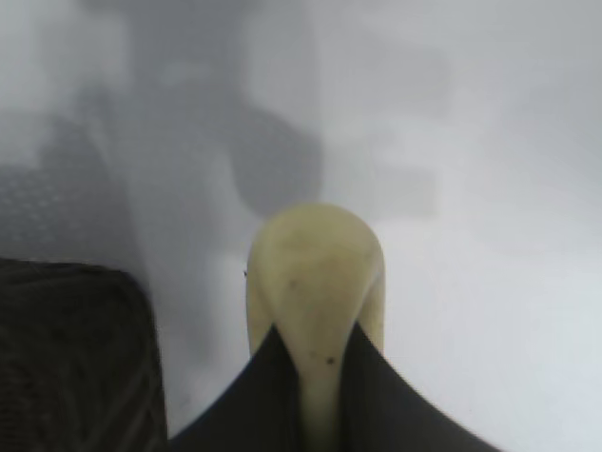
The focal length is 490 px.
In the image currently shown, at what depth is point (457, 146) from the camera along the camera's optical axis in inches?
8.17

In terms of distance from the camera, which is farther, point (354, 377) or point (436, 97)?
point (436, 97)

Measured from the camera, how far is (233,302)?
24.2 cm

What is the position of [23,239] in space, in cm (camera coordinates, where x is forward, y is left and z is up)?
(26.2, 14.7, -0.7)

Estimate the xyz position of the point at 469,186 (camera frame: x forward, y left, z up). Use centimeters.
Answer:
(20.9, -7.2, 1.7)

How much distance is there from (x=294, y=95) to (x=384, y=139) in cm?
4.5

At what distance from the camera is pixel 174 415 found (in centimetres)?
25.8

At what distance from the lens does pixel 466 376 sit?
22.2 centimetres

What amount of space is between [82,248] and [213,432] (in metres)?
0.213

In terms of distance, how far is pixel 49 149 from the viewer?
0.250 metres

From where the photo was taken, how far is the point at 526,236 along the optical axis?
20.8 centimetres

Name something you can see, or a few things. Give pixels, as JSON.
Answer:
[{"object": "basket", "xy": [68, 359]}, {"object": "pastry", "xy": [317, 283]}]

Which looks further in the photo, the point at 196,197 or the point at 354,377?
the point at 196,197

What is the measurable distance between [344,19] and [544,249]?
13.0 cm

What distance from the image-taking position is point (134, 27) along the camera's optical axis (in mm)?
230

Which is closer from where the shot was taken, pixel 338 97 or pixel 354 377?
pixel 354 377

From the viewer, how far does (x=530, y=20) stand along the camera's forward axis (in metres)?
0.195
